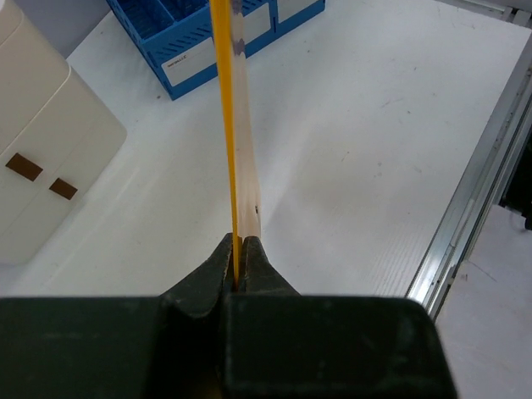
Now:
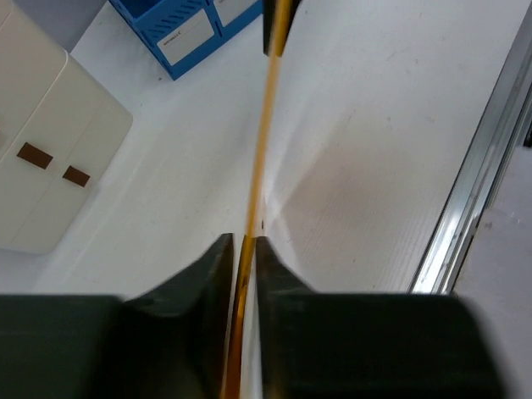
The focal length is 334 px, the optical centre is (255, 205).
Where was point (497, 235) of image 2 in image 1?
[472, 286]
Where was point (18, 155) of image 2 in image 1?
[6, 165]
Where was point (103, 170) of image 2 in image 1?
[91, 184]
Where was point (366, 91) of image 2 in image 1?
[360, 135]
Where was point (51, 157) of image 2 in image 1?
[40, 170]
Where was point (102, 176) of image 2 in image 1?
[89, 190]
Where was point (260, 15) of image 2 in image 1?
[263, 48]
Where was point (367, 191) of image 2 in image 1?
[354, 232]
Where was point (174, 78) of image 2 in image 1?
[173, 98]
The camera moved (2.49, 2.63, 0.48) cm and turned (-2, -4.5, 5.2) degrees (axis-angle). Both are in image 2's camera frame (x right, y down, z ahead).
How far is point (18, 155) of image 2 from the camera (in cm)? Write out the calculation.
In image 1: (6, 165)
Lens distortion: small
Without the rotation = (6, 165) rotated by (2, 4.5, -5.2) degrees = (41, 176)
Shift in x = 41 - 18 = 23 px
Pixels from centre = 41 - 255 = -214 px
Depth = (focal length * move right - pixels from centre * move ahead) / shift = (334 * 2.49 - (-214) * 0.48) / 23 = (831.66 - (-102.72)) / 23 = 934.38 / 23 = 40.6 cm
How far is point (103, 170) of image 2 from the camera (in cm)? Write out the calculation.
In image 1: (91, 184)
Lens distortion: small
Without the rotation = (91, 184) rotated by (2, 4.5, -5.2) degrees = (120, 187)
Shift in x = 120 - 103 = 17 px
Pixels from centre = 120 - 255 = -135 px
Depth = (focal length * move right - pixels from centre * move ahead) / shift = (334 * 2.49 - (-135) * 0.48) / 17 = (831.66 - (-64.8)) / 17 = 896.46 / 17 = 52.7 cm
